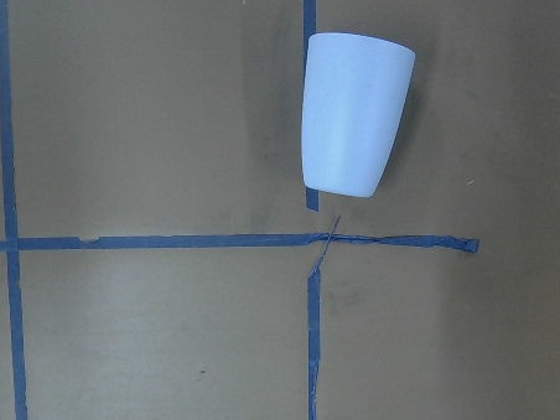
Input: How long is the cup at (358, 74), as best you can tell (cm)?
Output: 10.8 cm
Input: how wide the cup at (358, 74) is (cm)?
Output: 6.9 cm
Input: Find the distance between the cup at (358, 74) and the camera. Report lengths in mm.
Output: 394 mm
